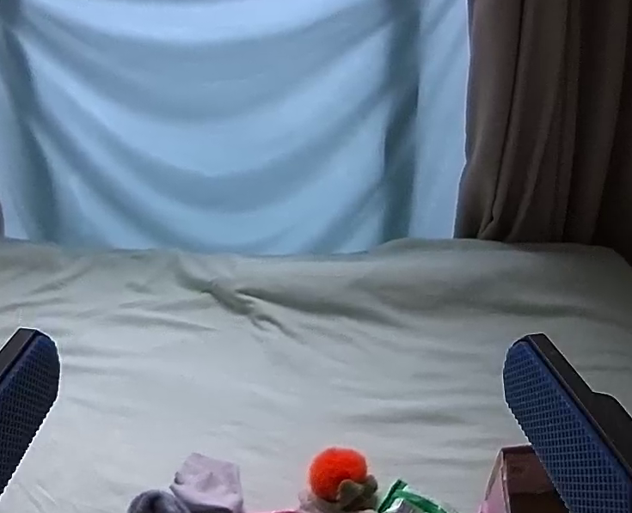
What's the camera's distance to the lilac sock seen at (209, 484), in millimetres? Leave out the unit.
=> 616
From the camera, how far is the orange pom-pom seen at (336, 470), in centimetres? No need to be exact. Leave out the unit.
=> 58
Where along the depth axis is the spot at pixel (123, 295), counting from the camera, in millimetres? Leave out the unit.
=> 942
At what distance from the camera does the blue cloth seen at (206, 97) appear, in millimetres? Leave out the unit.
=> 1105
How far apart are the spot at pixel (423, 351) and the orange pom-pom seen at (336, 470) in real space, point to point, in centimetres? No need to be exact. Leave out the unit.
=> 29
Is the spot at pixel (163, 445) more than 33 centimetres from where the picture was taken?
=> Yes
